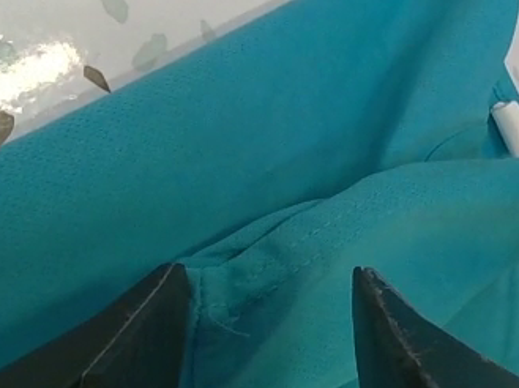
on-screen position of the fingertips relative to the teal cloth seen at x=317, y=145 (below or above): below
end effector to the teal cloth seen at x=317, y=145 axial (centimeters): 6.6
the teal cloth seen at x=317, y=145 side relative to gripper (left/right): right
